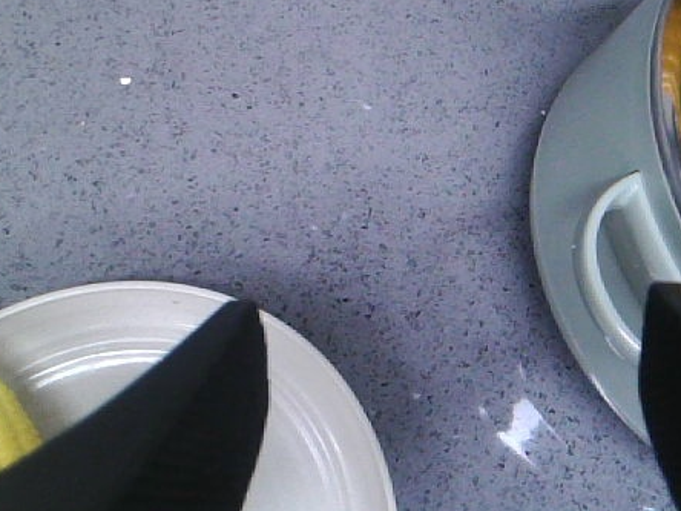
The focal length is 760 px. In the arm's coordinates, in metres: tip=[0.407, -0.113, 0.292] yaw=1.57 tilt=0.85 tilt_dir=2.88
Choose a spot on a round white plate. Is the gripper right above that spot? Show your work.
Round white plate: at (66, 347)
Spot straight below the gripper: (287, 436)
Error right in the image ~ -0.084 m
Error up in the image ~ 0.030 m
Image right, in the arm's axes = (cos(yaw), sin(yaw)) = (cos(1.57), sin(1.57)) = (0.001, 1.000)
Image up, in the arm's axes = (-sin(yaw), cos(yaw)) = (-1.000, 0.001)
Move = error right * image right + error up * image up = -0.084 * (0.001, 1.000) + 0.030 * (-1.000, 0.001) = (-0.030, -0.084) m
Target = tip + move = (0.407, -0.113) + (-0.030, -0.084) = (0.377, -0.197) m
Distance to move = sqrt((-0.030)**2 + (-0.084)**2) = 0.089 m
Lined up (within 0.02 m)? 0.089 >= 0.02, so no
